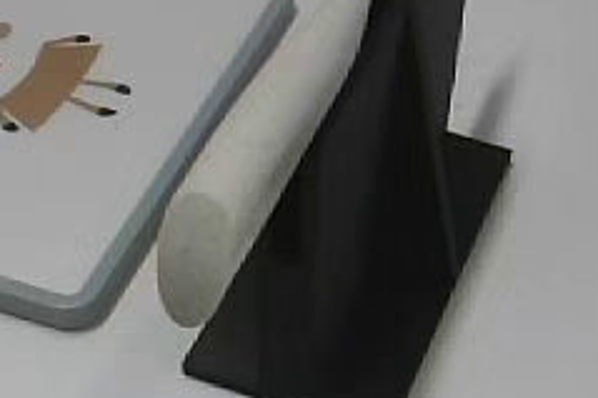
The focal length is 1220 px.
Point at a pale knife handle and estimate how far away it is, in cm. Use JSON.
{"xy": [218, 211], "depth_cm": 27.9}
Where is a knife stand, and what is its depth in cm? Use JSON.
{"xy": [324, 324], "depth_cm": 40.8}
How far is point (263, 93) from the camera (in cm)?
31.1
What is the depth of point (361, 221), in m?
0.40
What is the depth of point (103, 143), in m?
0.49
